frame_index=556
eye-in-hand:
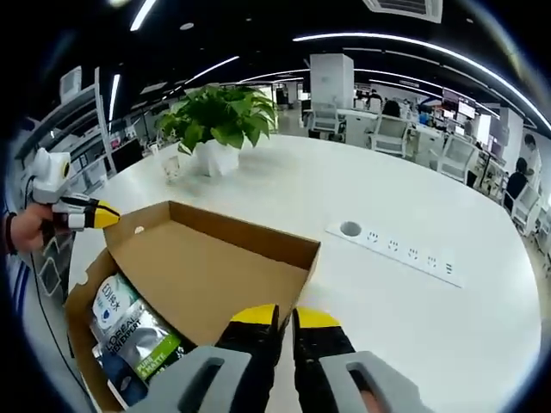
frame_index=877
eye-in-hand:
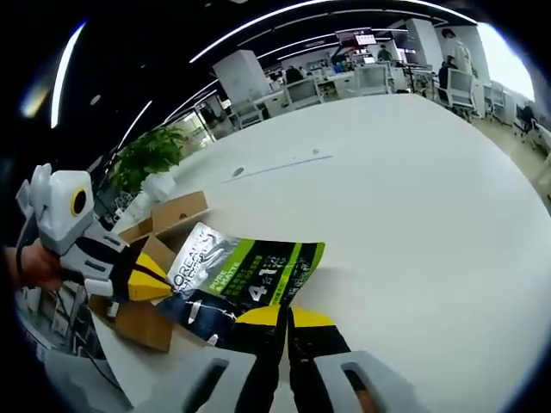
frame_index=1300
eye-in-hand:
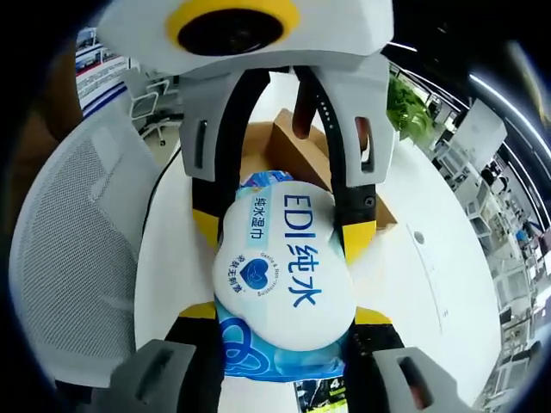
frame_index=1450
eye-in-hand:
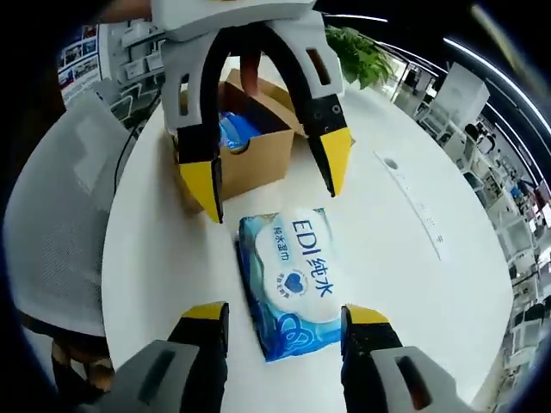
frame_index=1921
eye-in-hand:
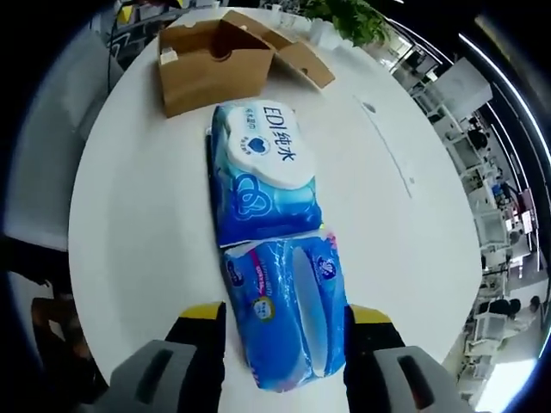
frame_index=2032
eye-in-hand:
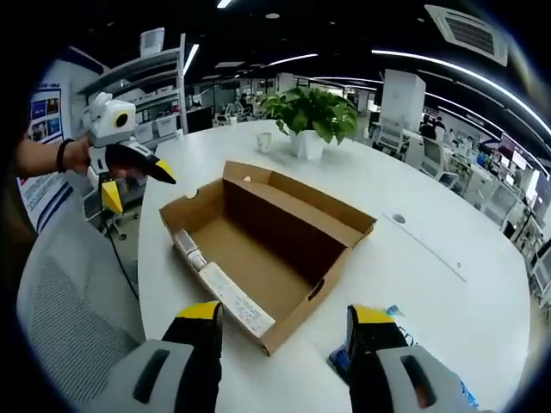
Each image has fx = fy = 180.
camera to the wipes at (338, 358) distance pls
About 171 millimetres.
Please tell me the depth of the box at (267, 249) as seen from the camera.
About 328 millimetres.
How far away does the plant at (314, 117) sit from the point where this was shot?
About 562 millimetres.
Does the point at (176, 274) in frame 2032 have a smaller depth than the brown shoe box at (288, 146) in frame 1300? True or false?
True.
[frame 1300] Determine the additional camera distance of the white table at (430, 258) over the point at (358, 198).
About 260 millimetres.
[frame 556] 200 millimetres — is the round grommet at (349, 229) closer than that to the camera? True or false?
False.
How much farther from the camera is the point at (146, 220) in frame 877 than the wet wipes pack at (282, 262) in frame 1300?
324 millimetres.
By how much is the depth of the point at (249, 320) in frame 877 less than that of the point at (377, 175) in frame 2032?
552 millimetres.
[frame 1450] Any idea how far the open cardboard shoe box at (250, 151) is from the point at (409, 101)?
About 5591 millimetres.
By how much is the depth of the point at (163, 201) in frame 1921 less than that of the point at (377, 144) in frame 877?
155 millimetres.
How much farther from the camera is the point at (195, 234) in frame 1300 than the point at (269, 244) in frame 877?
91 millimetres.
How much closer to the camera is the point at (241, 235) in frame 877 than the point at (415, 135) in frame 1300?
180 millimetres.
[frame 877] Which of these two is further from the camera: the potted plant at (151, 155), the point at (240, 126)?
The point at (240, 126).
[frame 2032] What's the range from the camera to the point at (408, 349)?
About 47 millimetres.
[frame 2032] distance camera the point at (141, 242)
About 325 millimetres.
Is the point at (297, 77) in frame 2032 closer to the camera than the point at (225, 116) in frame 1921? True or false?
False.
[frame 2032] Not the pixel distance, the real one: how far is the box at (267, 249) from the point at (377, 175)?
About 555 millimetres.
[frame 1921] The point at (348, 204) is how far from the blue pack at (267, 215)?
About 140 millimetres.
